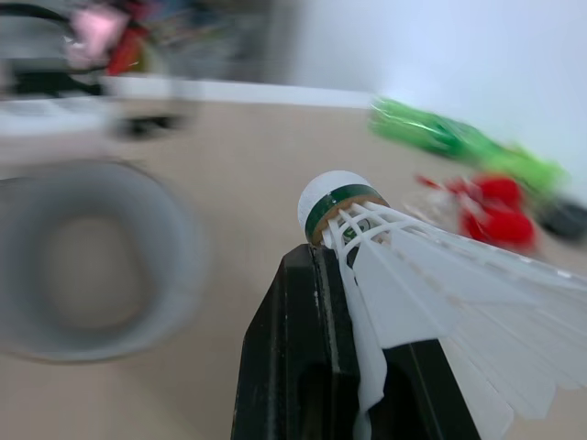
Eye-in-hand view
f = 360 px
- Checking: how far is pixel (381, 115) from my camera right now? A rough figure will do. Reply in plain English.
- Pixel (381, 115) sits about 67 cm away.
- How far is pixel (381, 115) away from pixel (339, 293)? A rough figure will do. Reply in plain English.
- Close to 65 cm.
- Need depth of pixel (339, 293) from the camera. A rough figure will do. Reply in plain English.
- Somewhere near 6 cm.
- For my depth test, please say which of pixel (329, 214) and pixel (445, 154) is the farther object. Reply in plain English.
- Pixel (445, 154), I'd say.
